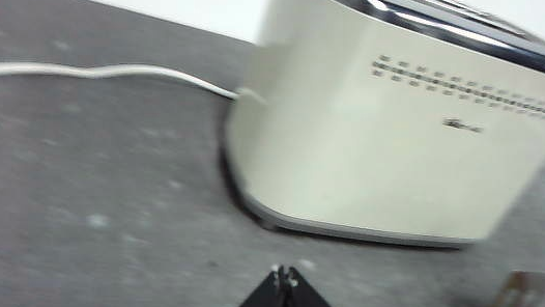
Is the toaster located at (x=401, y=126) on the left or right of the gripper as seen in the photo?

Right, I think.

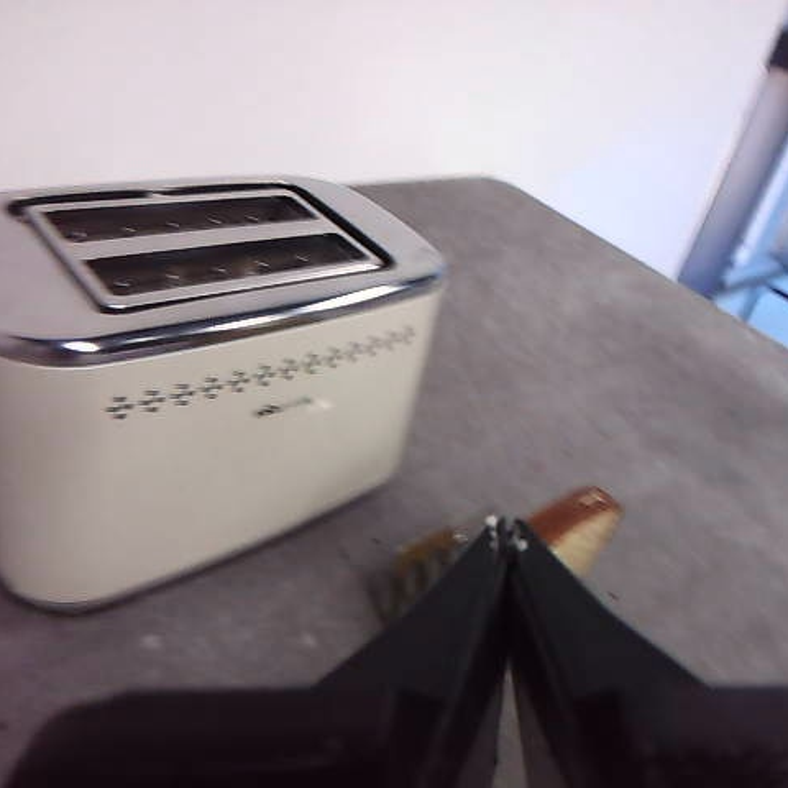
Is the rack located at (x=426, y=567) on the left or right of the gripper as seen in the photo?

Left, I think.

